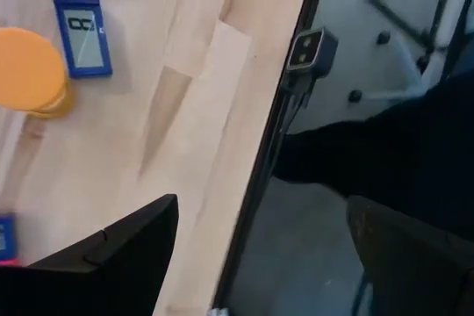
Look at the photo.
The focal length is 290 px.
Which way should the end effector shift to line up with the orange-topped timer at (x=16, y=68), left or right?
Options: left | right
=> left
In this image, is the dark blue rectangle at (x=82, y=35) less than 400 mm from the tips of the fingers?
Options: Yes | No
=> Yes
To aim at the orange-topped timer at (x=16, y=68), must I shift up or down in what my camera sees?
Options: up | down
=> up
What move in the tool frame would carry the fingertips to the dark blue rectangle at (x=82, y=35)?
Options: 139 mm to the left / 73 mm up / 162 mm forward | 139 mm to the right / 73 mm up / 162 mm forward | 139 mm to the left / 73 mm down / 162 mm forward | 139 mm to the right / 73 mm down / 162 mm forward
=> 139 mm to the left / 73 mm up / 162 mm forward
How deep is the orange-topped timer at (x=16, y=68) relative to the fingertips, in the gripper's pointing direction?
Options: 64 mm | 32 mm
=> 64 mm
